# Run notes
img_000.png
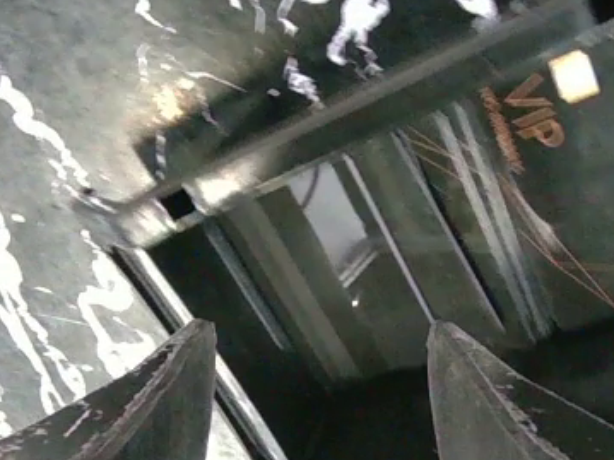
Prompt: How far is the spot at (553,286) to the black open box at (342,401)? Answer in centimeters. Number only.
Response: 8.4

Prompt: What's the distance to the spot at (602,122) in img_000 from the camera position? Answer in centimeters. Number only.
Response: 19.5

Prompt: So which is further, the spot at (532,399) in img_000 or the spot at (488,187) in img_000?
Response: spot at (488,187) in img_000

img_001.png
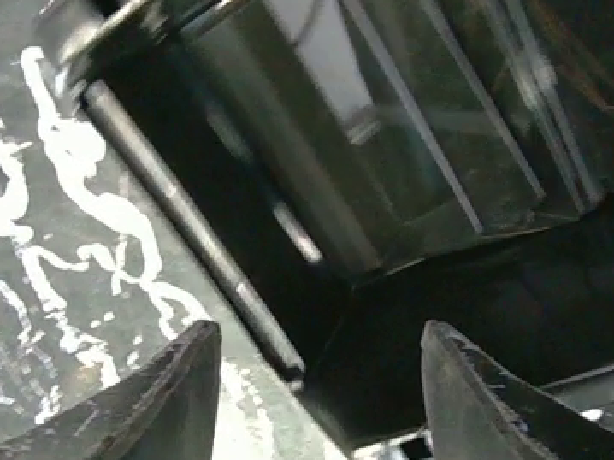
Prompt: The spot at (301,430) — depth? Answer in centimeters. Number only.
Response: 26.5

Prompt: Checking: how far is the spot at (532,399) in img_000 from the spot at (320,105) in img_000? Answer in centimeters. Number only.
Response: 13.1

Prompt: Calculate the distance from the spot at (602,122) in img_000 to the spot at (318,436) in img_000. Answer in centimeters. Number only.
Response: 13.6

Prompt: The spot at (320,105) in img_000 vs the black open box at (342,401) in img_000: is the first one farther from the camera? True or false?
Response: False.

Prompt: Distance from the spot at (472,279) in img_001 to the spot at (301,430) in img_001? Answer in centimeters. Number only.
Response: 11.5

